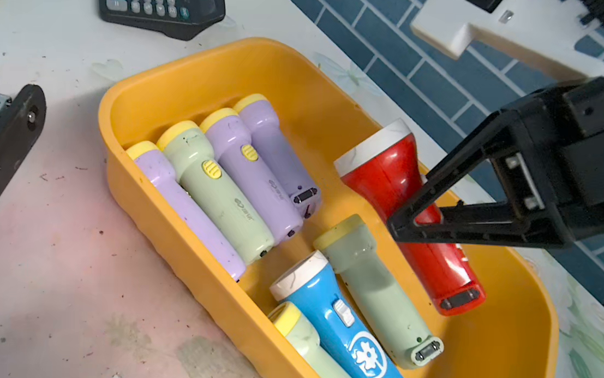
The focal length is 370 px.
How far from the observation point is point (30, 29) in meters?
0.33

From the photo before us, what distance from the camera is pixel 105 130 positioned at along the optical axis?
216mm

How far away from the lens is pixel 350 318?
0.28 m

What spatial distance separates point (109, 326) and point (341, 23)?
62.1cm

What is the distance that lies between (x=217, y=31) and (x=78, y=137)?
0.27 m

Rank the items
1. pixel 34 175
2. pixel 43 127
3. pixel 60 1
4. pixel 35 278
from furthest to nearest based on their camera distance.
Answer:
pixel 60 1
pixel 43 127
pixel 34 175
pixel 35 278

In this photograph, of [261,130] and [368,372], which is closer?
[368,372]

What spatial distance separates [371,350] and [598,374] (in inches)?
13.78

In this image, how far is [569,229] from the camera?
20.4 centimetres

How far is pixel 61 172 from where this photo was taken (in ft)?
0.85

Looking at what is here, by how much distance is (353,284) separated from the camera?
1.027 feet

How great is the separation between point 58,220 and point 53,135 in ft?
0.26

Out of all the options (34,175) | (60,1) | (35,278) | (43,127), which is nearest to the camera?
(35,278)

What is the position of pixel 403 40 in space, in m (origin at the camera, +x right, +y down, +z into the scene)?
(0.147, -0.215, 0.660)

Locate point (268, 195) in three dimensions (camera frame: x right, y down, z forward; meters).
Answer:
(-0.030, 0.006, 0.303)

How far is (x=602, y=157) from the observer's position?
193 millimetres

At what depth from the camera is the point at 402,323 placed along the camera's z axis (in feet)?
1.01

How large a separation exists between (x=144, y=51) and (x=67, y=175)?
0.620 feet

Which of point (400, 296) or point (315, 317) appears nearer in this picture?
point (315, 317)

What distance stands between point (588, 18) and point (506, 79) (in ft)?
1.42

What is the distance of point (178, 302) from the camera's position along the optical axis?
0.26 metres

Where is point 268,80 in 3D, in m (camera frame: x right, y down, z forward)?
(-0.039, -0.105, 0.398)

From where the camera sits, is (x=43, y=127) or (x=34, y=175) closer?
(x=34, y=175)
